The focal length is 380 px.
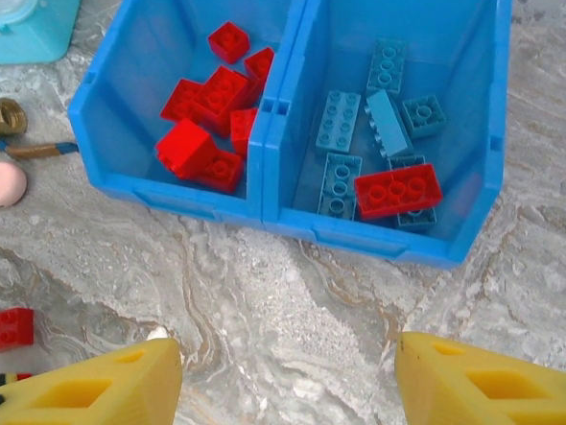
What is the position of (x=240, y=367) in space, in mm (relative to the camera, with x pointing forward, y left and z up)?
(310, 35, -129)

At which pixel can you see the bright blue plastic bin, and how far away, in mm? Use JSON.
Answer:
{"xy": [276, 118], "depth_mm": 257}

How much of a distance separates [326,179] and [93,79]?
0.21 m

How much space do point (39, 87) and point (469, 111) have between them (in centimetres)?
45.3

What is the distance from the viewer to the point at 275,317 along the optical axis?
321mm

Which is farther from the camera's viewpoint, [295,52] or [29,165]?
[29,165]

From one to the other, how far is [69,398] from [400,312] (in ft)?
0.94

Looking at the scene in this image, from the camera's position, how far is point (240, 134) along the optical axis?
0.34m

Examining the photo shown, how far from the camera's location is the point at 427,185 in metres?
0.31

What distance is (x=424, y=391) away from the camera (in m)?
0.08

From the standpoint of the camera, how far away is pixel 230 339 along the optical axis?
0.32 meters

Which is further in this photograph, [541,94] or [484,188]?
[541,94]

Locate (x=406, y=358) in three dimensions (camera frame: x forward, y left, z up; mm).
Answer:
(87, -29, -34)

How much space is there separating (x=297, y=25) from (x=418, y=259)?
0.664 ft

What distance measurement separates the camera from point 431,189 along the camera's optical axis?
302 millimetres

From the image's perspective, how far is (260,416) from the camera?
29.6 cm

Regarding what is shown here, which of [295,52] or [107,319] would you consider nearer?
[295,52]

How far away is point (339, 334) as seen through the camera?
31.3cm
